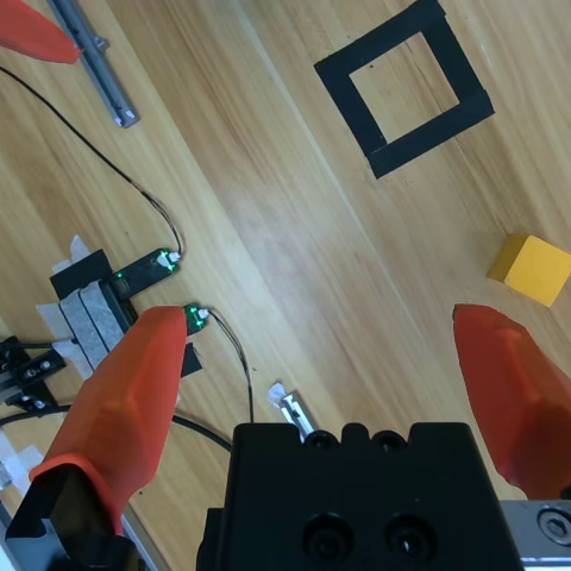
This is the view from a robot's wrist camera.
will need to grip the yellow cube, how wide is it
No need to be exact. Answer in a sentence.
To fit around the yellow cube, the fingers should spread 5cm.

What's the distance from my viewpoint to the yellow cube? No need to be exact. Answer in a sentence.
From the lens, the yellow cube is about 33cm away.

